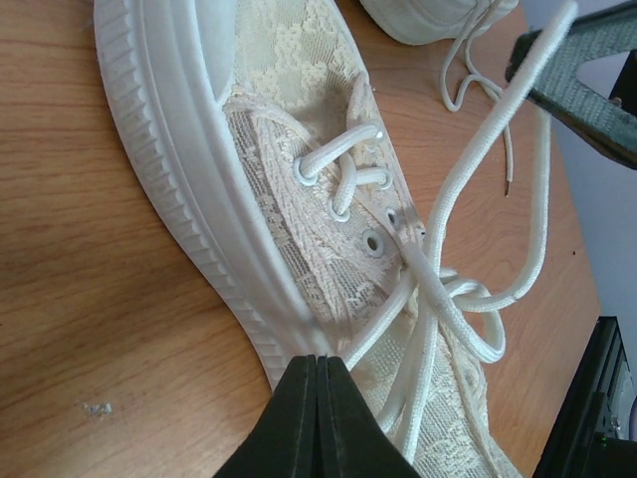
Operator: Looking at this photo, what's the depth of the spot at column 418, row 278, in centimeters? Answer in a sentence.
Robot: I'd estimate 11.2 cm.
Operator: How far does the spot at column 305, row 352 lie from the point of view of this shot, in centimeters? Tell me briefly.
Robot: Maybe 12.1 cm.
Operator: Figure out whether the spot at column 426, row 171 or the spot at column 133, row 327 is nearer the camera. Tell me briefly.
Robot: The spot at column 133, row 327, I think.
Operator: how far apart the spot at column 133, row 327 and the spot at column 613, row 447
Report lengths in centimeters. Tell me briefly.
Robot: roughly 49.2 cm
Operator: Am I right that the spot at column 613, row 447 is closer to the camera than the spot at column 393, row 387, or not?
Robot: no
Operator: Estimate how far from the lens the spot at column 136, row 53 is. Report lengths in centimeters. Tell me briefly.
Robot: 10.7 cm from the camera.
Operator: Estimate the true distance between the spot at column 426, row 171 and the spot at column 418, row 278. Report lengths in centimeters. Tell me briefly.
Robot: Roughly 17.6 cm.
